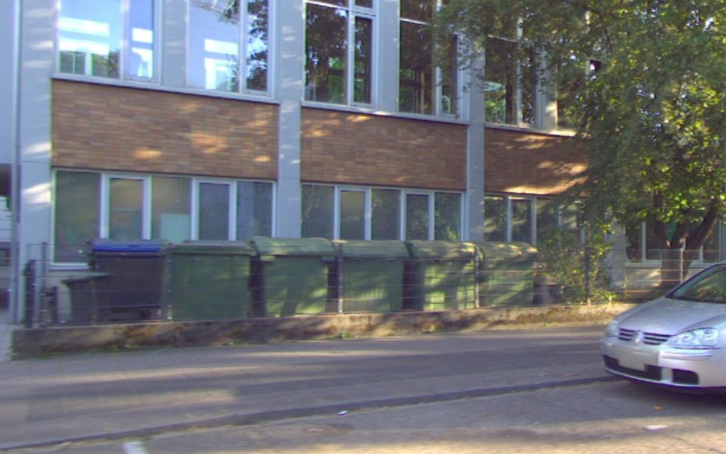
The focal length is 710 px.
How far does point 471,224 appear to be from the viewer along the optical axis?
667 inches

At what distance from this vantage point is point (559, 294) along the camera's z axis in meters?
13.1

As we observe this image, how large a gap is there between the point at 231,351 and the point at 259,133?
642 centimetres

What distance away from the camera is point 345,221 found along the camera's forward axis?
15989 mm

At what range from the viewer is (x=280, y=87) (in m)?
15.2

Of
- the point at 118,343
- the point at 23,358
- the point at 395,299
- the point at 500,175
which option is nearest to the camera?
the point at 23,358

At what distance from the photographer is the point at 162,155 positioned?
47.0 feet

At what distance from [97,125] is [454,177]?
7.68 m

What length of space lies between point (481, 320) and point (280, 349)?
13.0ft

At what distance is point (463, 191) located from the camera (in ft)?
55.5

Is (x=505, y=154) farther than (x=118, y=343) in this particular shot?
Yes

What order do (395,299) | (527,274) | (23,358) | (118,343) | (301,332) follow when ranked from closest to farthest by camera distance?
(23,358), (118,343), (301,332), (395,299), (527,274)

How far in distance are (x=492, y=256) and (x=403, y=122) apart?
4897 mm

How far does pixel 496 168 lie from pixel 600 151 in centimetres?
434

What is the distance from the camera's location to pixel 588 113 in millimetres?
15457

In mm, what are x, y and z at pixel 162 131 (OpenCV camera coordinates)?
(-3802, -1777, 14360)

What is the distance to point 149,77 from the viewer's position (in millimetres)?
14433

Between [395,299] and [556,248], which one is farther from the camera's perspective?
[556,248]

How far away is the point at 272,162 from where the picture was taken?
49.6 feet

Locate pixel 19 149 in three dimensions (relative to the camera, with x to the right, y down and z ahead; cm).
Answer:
(-593, -129, 1338)

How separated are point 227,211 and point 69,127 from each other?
3.17 m

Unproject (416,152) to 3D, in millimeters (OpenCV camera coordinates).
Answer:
(1250, -1646, 16407)
